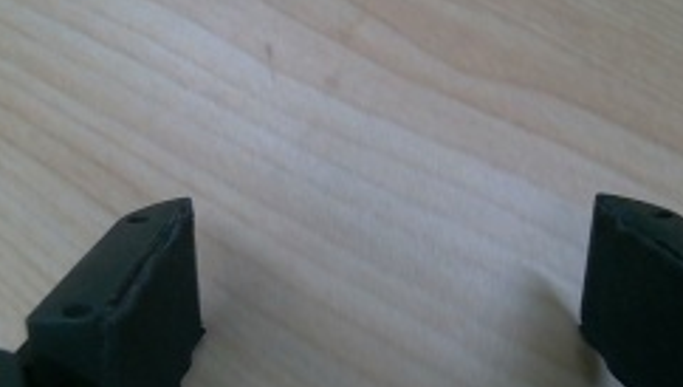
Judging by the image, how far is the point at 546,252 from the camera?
0.378ft

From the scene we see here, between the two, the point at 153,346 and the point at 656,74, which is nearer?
the point at 153,346

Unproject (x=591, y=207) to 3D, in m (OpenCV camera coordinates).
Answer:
(0.049, 0.003, 0.120)

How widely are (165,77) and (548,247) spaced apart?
0.280ft

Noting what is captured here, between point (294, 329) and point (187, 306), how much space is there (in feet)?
0.095

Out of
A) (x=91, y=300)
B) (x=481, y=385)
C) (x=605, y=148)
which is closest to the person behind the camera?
(x=91, y=300)

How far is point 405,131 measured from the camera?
0.414 ft

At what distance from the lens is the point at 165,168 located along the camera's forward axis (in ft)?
0.395

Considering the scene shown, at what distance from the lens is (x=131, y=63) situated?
0.132 metres

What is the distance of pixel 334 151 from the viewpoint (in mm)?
123

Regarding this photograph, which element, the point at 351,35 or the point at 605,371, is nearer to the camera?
the point at 605,371

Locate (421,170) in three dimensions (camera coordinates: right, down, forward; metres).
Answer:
(0.016, -0.005, 0.122)

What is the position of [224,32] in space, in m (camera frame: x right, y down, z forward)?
(-0.026, -0.036, 0.136)

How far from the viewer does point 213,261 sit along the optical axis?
0.368 feet

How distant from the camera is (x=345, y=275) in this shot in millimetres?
112

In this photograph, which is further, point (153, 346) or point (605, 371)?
point (605, 371)

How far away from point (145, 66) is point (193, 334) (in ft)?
0.210

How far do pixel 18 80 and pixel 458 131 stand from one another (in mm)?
93

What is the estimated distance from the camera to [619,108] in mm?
131

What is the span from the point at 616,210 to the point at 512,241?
0.107ft

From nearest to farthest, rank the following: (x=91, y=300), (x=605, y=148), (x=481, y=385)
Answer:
(x=91, y=300) → (x=481, y=385) → (x=605, y=148)

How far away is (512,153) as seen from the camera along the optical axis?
125mm
